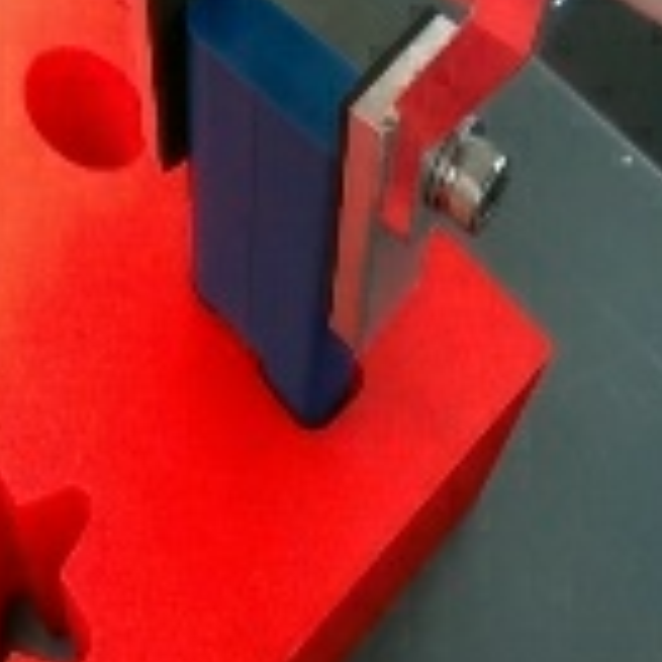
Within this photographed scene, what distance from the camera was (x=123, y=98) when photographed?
203mm

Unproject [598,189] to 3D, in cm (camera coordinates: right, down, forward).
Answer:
(9.0, -3.6, 28.1)

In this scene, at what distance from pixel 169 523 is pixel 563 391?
0.136 m

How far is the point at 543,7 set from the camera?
0.098 metres

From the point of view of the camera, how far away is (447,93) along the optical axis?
0.354ft

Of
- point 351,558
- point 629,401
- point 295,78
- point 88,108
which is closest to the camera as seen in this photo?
point 295,78

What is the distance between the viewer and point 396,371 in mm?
171

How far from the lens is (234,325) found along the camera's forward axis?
0.162 m

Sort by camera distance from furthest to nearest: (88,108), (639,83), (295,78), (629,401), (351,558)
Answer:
(639,83)
(629,401)
(88,108)
(351,558)
(295,78)

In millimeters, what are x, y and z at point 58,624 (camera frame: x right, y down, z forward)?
(-61, 49, 169)

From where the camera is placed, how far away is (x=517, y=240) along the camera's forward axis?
26.4 centimetres

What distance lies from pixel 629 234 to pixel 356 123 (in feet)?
0.616

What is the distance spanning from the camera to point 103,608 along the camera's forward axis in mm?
136

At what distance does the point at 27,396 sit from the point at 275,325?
2.01 inches

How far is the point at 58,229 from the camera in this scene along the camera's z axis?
0.172m

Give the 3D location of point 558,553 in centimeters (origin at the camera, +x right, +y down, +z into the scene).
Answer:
(5.9, 4.4, 21.4)

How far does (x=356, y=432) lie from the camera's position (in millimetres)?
162

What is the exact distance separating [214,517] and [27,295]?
0.056 metres

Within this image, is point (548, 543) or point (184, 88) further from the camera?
point (548, 543)

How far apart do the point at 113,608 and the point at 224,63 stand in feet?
0.241

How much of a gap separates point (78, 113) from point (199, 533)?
106 mm

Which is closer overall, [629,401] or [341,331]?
[341,331]

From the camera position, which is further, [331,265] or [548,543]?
[548,543]
